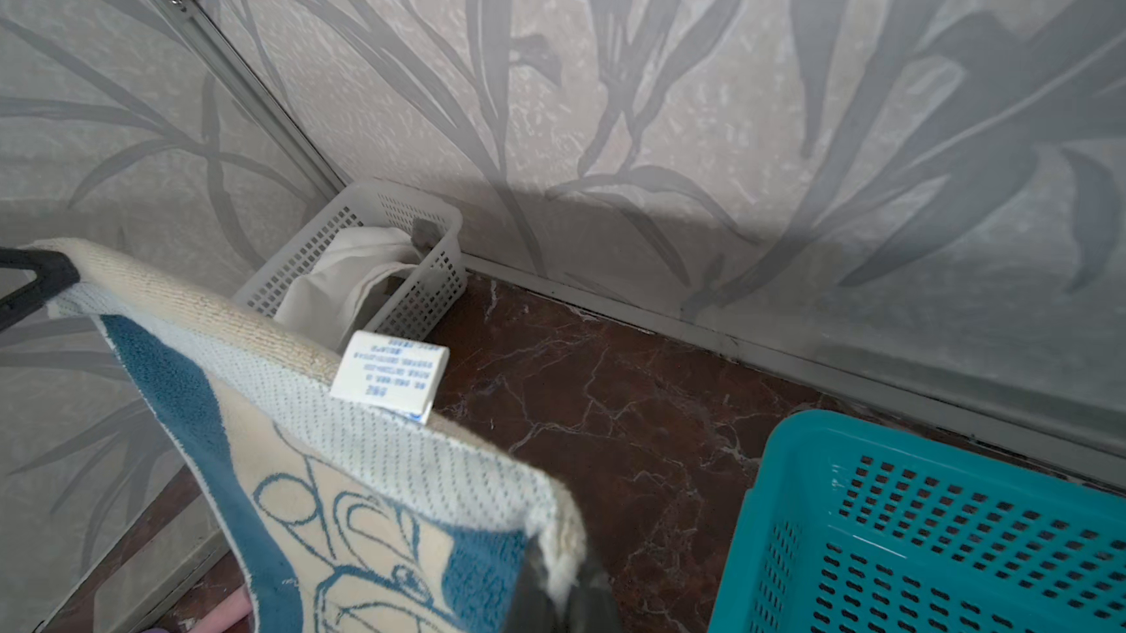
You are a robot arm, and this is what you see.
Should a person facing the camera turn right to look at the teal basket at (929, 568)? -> no
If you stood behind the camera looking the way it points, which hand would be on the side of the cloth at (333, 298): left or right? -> left
